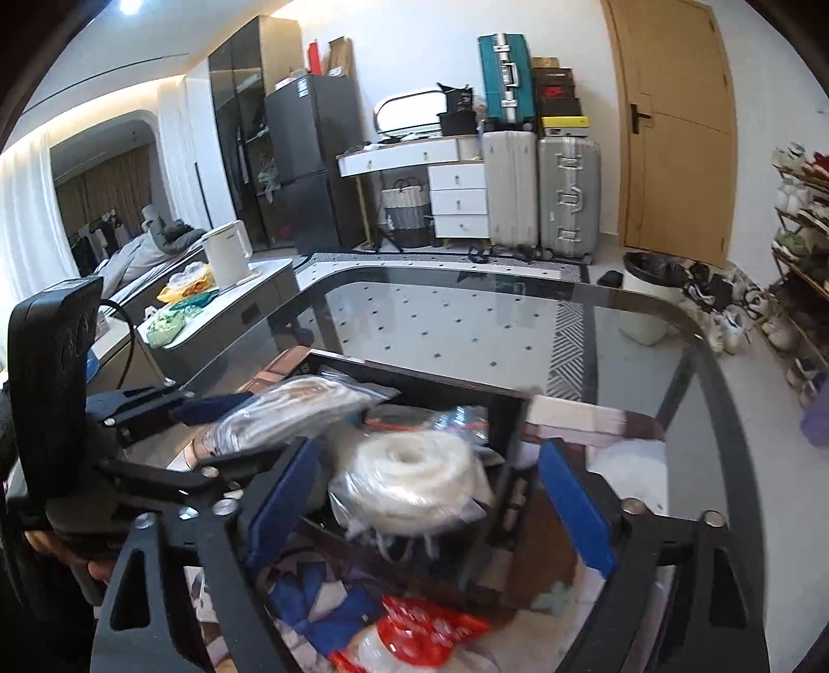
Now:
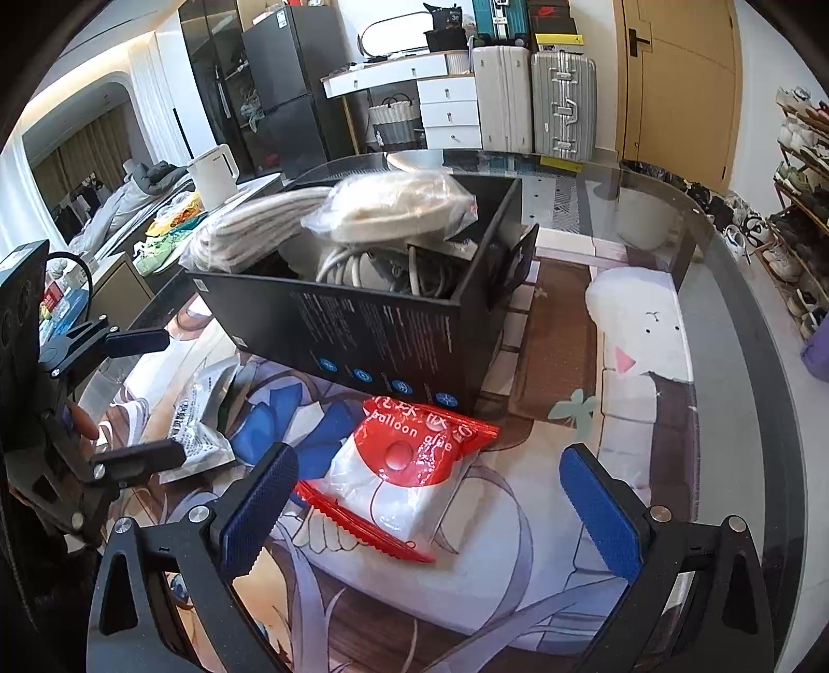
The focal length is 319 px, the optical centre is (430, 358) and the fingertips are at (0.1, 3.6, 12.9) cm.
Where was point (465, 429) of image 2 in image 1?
[463, 631]
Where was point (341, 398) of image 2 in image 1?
[362, 582]
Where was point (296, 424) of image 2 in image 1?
[322, 598]
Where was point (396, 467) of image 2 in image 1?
[410, 654]
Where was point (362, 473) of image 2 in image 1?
[385, 659]
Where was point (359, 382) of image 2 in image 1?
[377, 572]
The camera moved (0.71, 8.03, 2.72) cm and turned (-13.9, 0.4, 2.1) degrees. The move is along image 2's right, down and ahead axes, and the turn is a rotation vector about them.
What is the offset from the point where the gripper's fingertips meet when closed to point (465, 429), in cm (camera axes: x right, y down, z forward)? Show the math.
Match in image 1: (463, 631)
Lens distortion: too large to triangulate
Estimated depth ≈ 12.3 cm
Right of the camera = (x - centre x) * depth / focal length = (465 - 430) * 12.3 / 319 = 1.3 cm
Down from the camera = (y - centre y) * depth / focal length = (429 - 358) * 12.3 / 319 = 2.7 cm
Offset = (right, down, depth) - fingertips = (1.3, 2.7, 12.3) - (0.1, 3.6, 12.9) = (1.2, -0.9, -0.6) cm
Between the fingers? maybe
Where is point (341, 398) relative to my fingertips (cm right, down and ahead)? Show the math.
Match in image 1: (362, 582)
Lens distortion: too large to triangulate
Estimated depth ≈ 16.7 cm
Right of the camera ≈ -4.8 cm
Down from the camera ≈ 2.2 cm
Offset = (right, down, depth) - fingertips = (-4.8, 2.2, 16.7) - (0.1, 3.6, 12.9) = (-4.9, -1.4, 3.8) cm
Between the fingers? no
